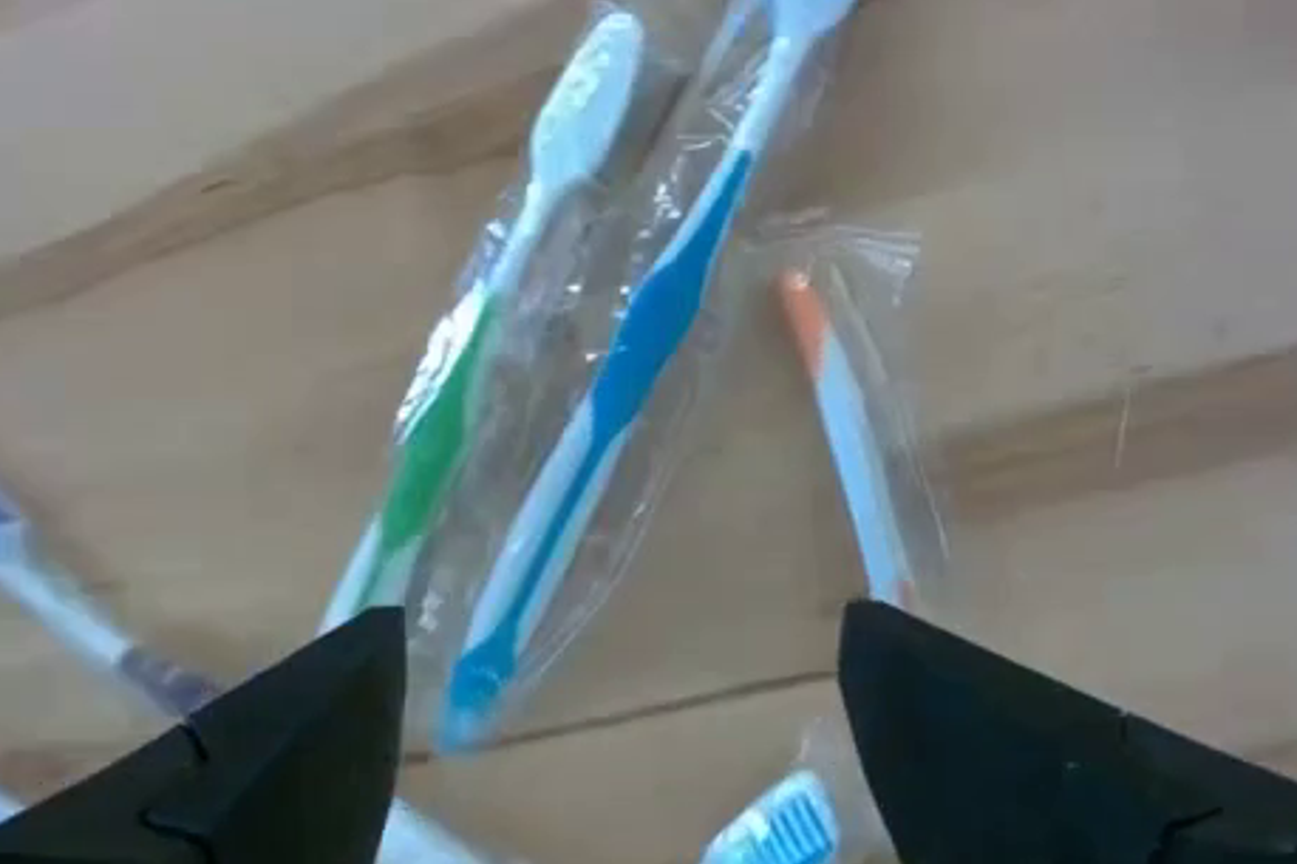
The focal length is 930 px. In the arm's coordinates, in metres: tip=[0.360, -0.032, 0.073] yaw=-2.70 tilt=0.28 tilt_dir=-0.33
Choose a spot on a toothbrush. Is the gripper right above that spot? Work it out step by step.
Toothbrush: at (542, 559)
Spot straight below the gripper: (692, 524)
Gap right in the picture ≈ -0.029 m
Gap up in the picture ≈ -0.007 m
Picture right, in the arm's axes = (cos(yaw), sin(yaw)) = (cos(-2.70), sin(-2.70)) = (-0.904, -0.427)
Picture up, in the arm's axes = (-sin(yaw), cos(yaw)) = (0.427, -0.904)
Move = gap right × picture right + gap up × picture up = -0.029 × (-0.904, -0.427) + (-0.007) × (0.427, -0.904) = (0.023, 0.019) m
Target = tip + move = (0.360, -0.032) + (0.023, 0.019) = (0.383, -0.013) m
Length of the move = √(0.023² + 0.019²) = 0.030 m
Lined up (within 0.02 m)? 0.030 ≥ 0.02, so no
